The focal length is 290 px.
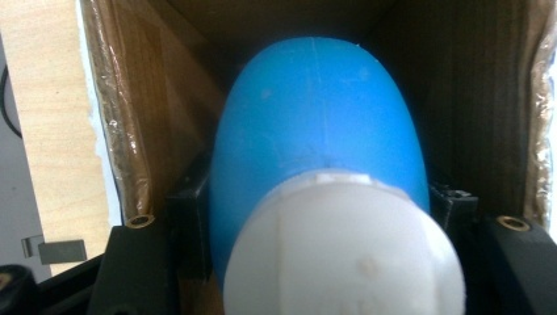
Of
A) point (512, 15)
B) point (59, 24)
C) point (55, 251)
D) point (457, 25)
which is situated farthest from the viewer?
point (55, 251)

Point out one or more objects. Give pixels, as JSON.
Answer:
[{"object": "blue-and-white bulb", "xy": [315, 163]}]

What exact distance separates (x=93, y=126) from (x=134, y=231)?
20.5cm

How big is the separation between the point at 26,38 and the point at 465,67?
0.31 metres

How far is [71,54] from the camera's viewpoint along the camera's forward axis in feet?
0.76

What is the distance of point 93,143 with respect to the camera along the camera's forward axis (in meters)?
0.24

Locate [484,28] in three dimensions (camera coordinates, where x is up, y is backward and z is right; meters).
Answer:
(0.034, -0.075, 0.055)

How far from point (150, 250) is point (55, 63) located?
0.823ft

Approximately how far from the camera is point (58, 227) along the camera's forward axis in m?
0.25

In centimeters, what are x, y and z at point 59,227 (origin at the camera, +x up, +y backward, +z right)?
(-6.3, -25.0, -19.3)

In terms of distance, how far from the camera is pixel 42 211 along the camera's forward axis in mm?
249

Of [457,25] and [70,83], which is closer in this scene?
[457,25]

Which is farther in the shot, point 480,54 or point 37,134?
point 37,134

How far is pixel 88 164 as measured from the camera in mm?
241

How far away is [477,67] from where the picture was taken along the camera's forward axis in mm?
79

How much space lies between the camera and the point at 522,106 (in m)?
0.07

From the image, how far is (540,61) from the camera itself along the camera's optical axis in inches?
2.39

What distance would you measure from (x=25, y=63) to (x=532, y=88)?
0.32m
